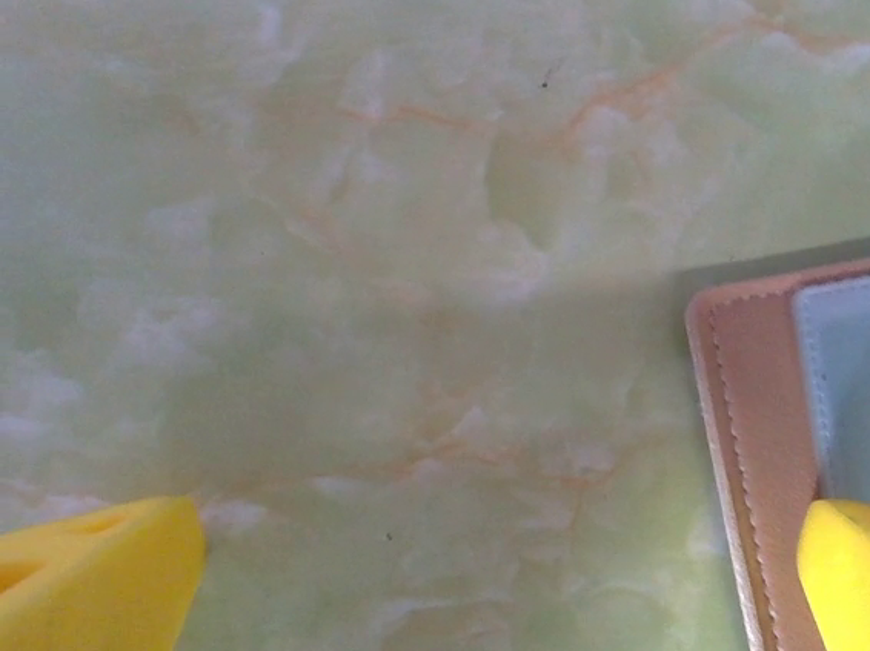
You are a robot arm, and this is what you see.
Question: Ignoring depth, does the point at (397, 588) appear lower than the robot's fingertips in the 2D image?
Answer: Yes.

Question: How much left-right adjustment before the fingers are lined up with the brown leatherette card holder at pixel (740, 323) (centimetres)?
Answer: Right by 4.1 centimetres.

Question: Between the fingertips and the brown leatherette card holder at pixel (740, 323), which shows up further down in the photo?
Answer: The fingertips.

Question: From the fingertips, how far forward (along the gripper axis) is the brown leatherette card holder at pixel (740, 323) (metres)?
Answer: ~0.021 metres.

